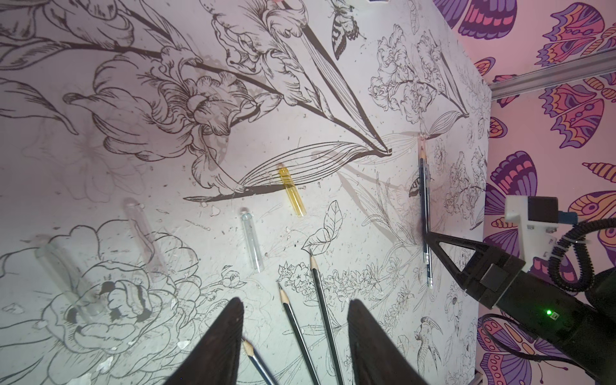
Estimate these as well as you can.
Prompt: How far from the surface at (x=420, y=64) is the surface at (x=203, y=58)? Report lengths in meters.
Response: 0.359m

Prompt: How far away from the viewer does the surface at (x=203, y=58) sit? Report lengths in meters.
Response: 0.164m

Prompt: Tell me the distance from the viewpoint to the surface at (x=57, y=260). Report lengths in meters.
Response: 0.119m

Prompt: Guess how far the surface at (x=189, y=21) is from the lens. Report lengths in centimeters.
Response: 15.8cm

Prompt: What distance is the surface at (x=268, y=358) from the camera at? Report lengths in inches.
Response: 7.8in

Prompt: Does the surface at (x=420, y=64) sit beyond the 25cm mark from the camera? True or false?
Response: true

